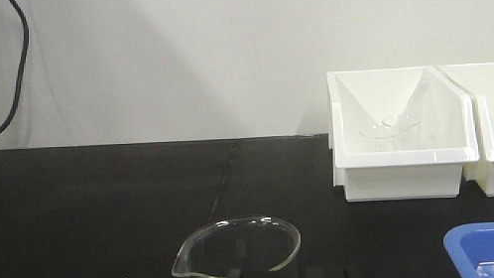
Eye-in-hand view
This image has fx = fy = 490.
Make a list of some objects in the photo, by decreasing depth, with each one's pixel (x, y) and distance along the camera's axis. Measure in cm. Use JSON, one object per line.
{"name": "clear glass beaker", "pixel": [377, 138], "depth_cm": 71.1}
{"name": "white plastic bin", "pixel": [427, 158], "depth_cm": 52.7}

